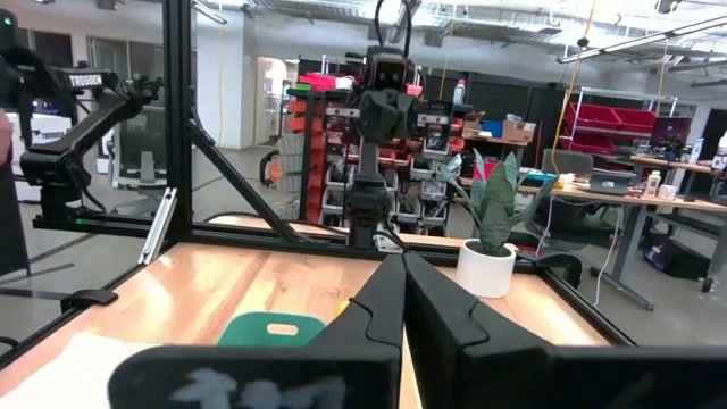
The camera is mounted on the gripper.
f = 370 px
**From this vantage point, how far off is the teal tupperware near column 273, row 330, in centimetres?**
around 41 cm

**From the point at column 289, row 31, how far is the teal tupperware near column 273, row 330, in centimetres?**
around 509 cm

**Going by depth from the camera, is the point at column 569, row 241 the nearer one relative to the point at column 337, row 337? Answer yes or no.**
no

**For the point at column 92, row 389 and the point at column 289, row 31, whose distance to the camera is larger?**
the point at column 289, row 31

**How far is it from the point at column 160, row 213 over to the point at column 92, row 389, in centimetres?**
around 38 cm

**Which is further into the scene, the point at column 318, row 216 or the point at column 539, row 73?**
the point at column 539, row 73

**camera to the point at column 160, row 213 distance pls
[centimetres]**
around 66 cm

**How much is the distance from the point at column 569, row 241 to the point at column 337, row 337, in centimetres?**
around 311 cm

